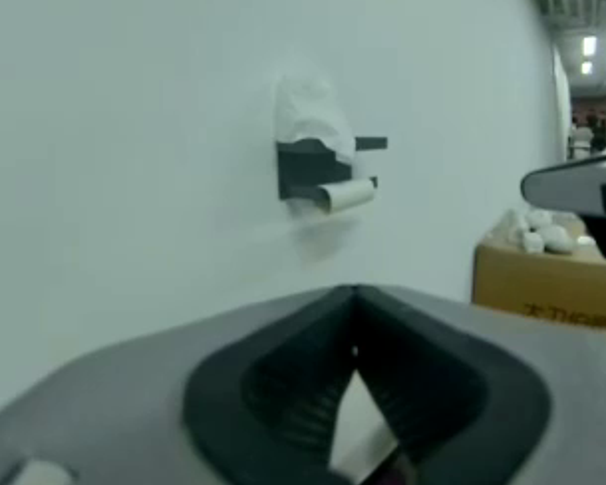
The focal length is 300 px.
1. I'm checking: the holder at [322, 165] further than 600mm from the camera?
Nope
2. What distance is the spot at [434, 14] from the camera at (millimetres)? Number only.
627
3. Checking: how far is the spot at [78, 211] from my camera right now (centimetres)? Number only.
29.0
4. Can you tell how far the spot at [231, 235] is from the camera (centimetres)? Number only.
41.9
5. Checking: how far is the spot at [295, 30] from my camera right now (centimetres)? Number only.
38.5
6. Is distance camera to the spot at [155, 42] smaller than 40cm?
Yep
